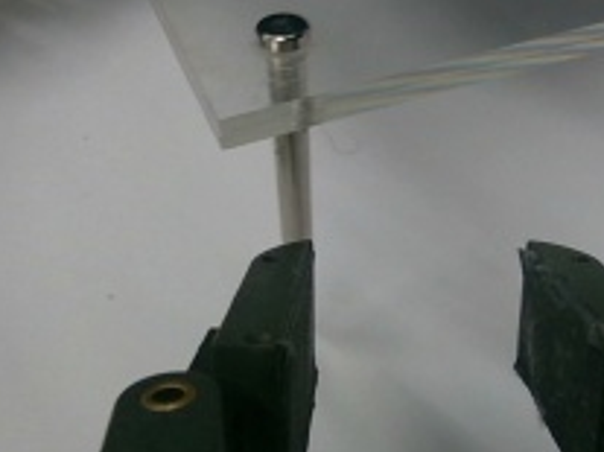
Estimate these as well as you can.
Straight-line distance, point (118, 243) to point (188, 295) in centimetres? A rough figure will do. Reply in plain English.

Measured in 3D, the distance from point (118, 243) to point (188, 295) is 3 cm.

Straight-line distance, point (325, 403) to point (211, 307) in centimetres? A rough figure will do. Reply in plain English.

Measured in 3D, the distance from point (325, 403) to point (211, 307) is 4 cm.

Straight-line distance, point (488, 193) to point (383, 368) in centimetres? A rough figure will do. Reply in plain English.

Measured in 3D, the distance from point (488, 193) to point (383, 368) is 6 cm.

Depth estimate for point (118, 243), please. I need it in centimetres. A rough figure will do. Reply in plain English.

In this image, the depth of point (118, 243) is roughly 19 cm.

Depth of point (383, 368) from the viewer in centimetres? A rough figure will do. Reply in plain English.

The distance between the camera and point (383, 368) comes out to 14 cm.

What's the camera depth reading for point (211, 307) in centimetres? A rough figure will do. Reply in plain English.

Point (211, 307) has a depth from the camera of 16 cm.

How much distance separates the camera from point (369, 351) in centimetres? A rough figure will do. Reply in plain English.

Measured from the camera, point (369, 351) is 14 cm away.

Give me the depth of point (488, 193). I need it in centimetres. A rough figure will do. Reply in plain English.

The distance between the camera and point (488, 193) comes out to 16 cm.

